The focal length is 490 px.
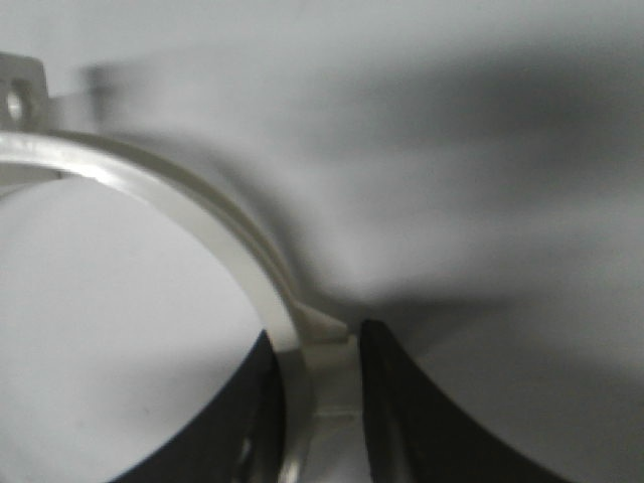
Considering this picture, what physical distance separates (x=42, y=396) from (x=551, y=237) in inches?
5.39

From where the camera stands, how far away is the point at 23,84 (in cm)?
10.5

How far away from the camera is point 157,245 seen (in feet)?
0.409

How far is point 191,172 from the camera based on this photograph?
109 millimetres

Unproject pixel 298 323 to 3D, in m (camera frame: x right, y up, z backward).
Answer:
(-0.004, -0.019, -0.103)

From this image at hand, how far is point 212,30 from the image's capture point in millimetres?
114

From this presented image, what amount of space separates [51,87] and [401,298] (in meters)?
0.098

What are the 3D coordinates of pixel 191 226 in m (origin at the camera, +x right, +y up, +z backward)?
(-0.025, 0.001, -0.096)

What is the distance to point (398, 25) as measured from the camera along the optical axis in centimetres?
10.8

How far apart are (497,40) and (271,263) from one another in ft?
0.221

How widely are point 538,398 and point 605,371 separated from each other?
1.6cm

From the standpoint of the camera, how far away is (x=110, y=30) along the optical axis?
0.117 metres

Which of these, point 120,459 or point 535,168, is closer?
point 535,168

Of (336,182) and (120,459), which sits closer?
(336,182)

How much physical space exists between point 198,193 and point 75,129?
1.78 inches

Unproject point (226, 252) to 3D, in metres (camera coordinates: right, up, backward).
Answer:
(-0.018, -0.004, -0.097)

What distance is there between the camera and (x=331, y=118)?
11.3 cm

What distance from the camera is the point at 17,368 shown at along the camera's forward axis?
5.37 inches

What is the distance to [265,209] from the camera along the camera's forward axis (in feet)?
0.390

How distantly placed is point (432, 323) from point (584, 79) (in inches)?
2.44

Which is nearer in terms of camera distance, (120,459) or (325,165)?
(325,165)
